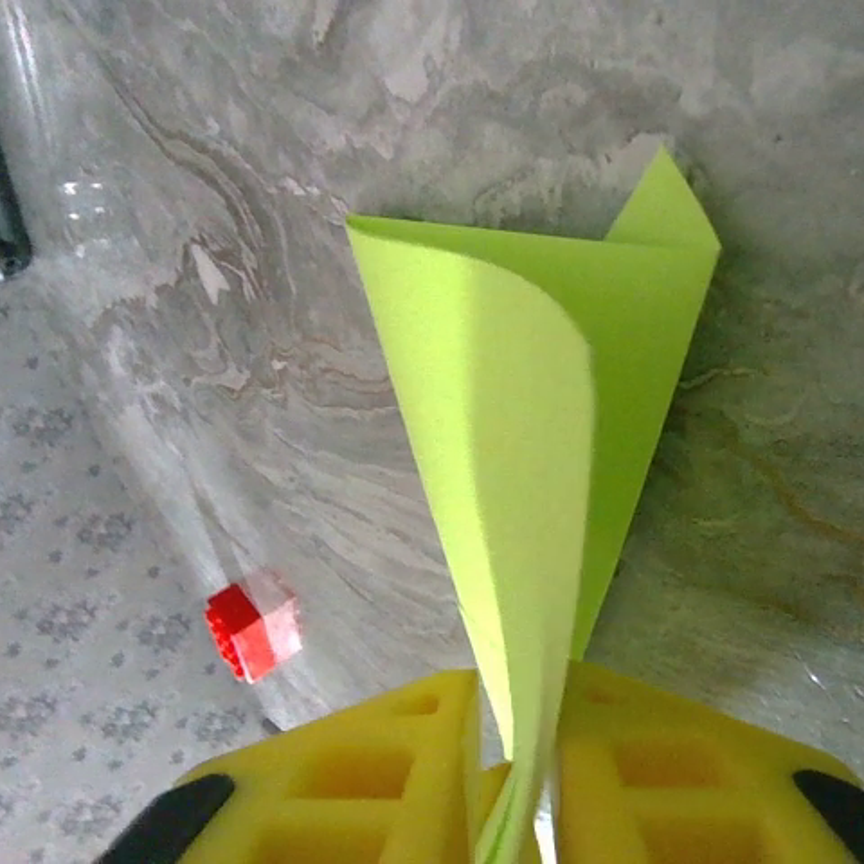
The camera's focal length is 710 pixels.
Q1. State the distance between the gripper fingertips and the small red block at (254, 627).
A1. Around 0.363 metres

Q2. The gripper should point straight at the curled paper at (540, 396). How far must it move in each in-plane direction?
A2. Right 0.004 metres, up 0.035 metres

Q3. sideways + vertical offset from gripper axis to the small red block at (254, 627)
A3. Left 0.149 metres, down 0.209 metres

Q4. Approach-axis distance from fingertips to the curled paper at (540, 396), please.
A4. Around 0.019 metres

